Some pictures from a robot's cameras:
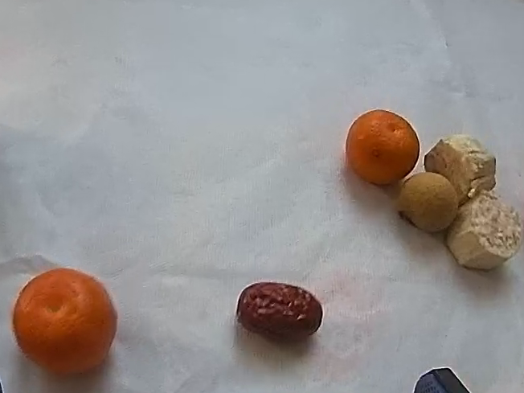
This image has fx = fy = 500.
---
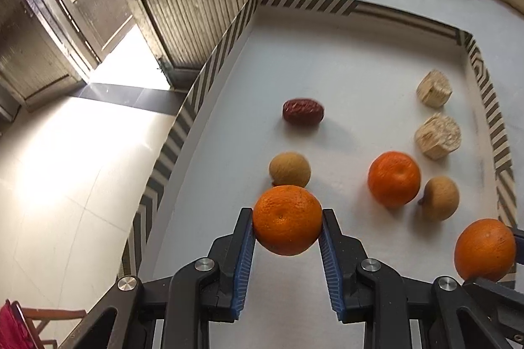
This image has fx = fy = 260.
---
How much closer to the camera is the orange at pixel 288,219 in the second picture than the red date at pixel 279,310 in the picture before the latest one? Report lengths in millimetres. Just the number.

57

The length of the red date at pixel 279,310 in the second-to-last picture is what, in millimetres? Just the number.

30

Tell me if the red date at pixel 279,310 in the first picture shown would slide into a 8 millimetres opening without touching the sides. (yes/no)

No.

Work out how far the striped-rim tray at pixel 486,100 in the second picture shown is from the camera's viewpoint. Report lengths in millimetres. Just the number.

165

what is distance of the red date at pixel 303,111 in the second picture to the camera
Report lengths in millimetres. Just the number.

173

